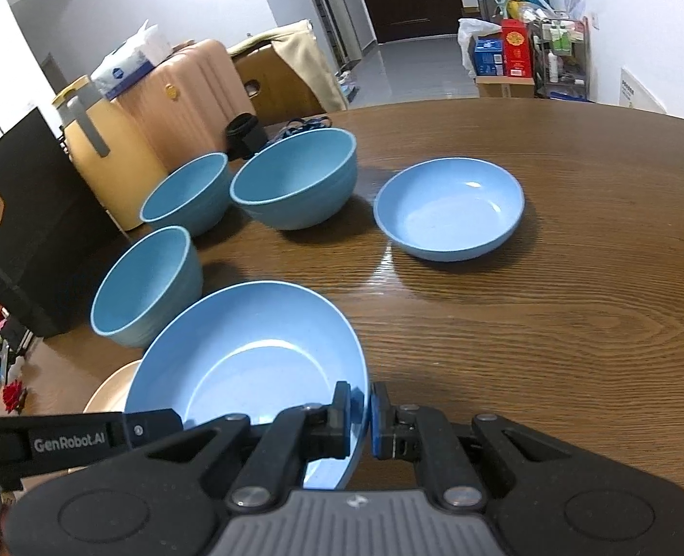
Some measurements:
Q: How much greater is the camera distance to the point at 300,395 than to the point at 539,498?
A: 0.116 meters
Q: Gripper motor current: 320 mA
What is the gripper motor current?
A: 320 mA
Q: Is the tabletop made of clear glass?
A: No, the tabletop is brown with a wood-grain look.
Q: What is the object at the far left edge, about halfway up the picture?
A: It is a black, flat-sided object that looks like a box or panel.
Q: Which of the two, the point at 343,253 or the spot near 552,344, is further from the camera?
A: the point at 343,253
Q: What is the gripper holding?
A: A light blue plate or shallow bowl
